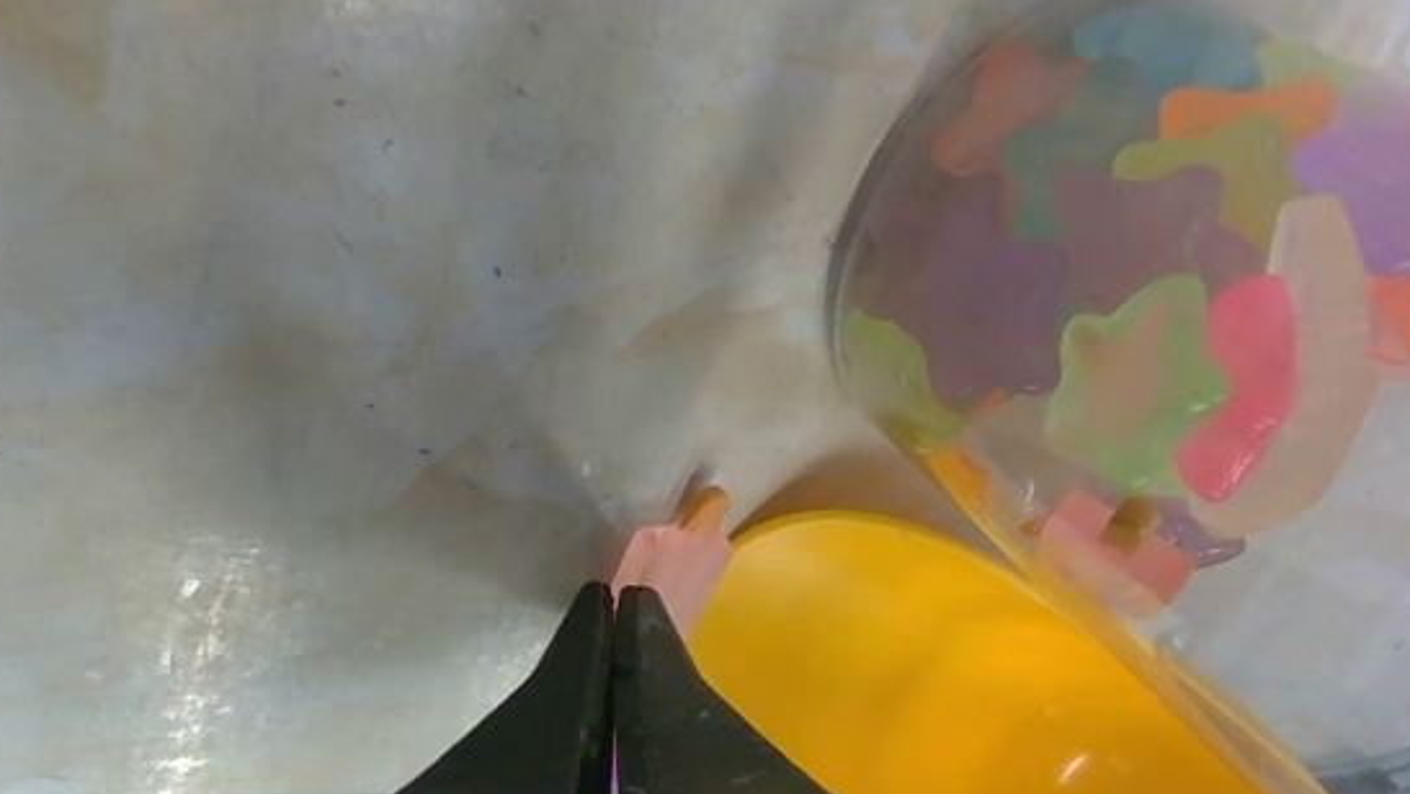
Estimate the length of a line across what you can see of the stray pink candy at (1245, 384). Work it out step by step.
Real size ≈ 2.2 cm
Edges: (1220, 500), (1270, 276)
Size in pixels = √((1270 - 1220)² + (500 - 276)²) = 230 px
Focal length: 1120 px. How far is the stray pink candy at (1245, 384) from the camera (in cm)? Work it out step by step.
Depth = focal length × real size / size in pixels = 1120 × 2.2 / 230 = 10.7 cm
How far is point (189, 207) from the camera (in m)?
0.091
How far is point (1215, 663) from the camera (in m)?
0.311
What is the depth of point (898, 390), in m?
0.132
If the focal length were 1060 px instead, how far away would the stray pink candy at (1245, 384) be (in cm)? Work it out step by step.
Depth = focal length × real size / size in pixels = 1060 × 2.2 / 230 = 10.1 cm
